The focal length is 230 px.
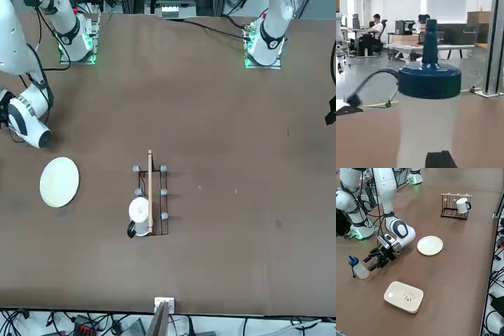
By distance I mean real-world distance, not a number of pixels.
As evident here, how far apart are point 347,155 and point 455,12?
5114 millimetres

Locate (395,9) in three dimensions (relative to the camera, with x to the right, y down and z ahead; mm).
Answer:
(-688, -2035, 6240)

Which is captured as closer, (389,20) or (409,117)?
(409,117)

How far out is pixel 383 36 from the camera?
6.289m

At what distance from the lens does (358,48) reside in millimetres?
5948

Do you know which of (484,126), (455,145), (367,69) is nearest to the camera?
(455,145)

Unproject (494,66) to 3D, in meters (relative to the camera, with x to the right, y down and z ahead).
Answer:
(0.209, -0.049, 0.681)

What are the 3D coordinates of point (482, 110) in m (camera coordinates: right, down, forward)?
(0.148, 0.063, 0.573)

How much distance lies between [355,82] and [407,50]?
1.829 m

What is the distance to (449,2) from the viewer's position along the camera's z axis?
17.019 ft

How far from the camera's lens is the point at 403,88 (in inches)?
7.46

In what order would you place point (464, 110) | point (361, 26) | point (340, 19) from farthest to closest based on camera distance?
point (361, 26)
point (340, 19)
point (464, 110)

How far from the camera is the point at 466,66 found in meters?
3.179

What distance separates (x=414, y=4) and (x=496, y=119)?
579.6 cm

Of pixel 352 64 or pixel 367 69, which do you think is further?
pixel 352 64

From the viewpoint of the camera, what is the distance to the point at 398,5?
616.0 centimetres

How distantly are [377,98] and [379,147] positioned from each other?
105.71 inches

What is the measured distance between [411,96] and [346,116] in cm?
34.7

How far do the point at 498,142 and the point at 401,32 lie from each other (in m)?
2.152

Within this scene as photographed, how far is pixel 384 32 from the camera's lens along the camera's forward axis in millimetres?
6274

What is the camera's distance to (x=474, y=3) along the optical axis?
468.0 centimetres

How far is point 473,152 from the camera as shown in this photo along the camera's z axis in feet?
1.241
